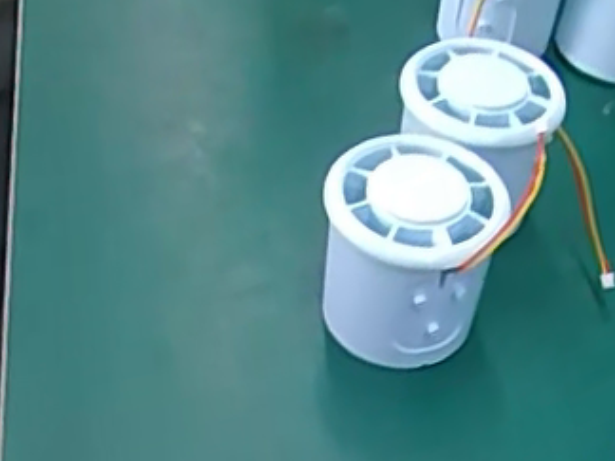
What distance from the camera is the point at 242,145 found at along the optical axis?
1.452 ft

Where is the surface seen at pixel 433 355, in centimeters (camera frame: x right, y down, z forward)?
(4.2, 4.2, 36.1)

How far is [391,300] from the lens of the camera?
0.340m

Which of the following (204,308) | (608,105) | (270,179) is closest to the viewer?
(204,308)

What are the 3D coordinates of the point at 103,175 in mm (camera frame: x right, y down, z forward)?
(-75, -20, 410)

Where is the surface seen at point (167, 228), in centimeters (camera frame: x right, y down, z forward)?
(-5.0, -0.1, 40.1)

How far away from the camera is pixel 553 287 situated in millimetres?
384

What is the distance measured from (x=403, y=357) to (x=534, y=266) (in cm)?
6.5

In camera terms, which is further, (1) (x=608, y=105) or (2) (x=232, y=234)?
(1) (x=608, y=105)

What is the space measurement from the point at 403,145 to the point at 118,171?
0.116 metres

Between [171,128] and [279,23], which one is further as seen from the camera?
[279,23]

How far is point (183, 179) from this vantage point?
420 mm

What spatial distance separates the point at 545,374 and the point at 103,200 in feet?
0.557

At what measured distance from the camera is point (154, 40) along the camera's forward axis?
1.570 ft

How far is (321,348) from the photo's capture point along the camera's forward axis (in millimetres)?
369

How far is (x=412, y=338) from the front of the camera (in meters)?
0.351

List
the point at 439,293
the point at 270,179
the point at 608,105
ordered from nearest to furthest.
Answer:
the point at 439,293 → the point at 270,179 → the point at 608,105

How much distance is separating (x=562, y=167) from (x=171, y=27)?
192 millimetres

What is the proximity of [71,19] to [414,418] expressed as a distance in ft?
0.805

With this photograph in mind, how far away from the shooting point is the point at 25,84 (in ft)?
1.475

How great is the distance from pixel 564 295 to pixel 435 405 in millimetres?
65

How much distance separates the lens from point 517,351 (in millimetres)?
368

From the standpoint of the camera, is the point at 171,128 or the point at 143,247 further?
the point at 171,128
